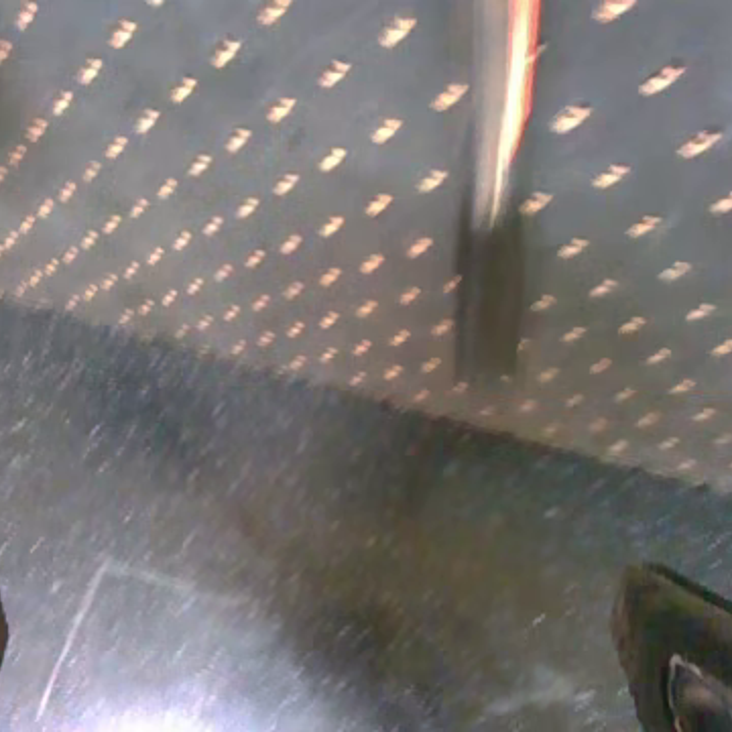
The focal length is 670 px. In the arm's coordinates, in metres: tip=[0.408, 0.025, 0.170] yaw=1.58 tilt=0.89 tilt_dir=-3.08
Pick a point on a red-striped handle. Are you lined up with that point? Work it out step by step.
Red-striped handle: at (495, 204)
Spot straight below the gripper: (335, 623)
Gap right in the picture ~ 0.040 m
Gap up in the picture ~ 0.090 m
Picture right, in the arm's axes = (cos(yaw), sin(yaw)) = (cos(1.58), sin(1.58)) = (-0.009, 1.000)
Picture up, in the arm's axes = (-sin(yaw), cos(yaw)) = (-1.000, -0.009)
Move = gap right * picture right + gap up * picture up = 0.040 * (-0.009, 1.000) + 0.090 * (-1.000, -0.009) = (-0.090, 0.039) m
New position = tip + move = (0.408, 0.025) + (-0.090, 0.039) = (0.318, 0.064) m
Length of the move = sqrt((-0.090)**2 + 0.039**2) = 0.098 m
Lined up (within 0.02 m)? 0.098 >= 0.02, so no
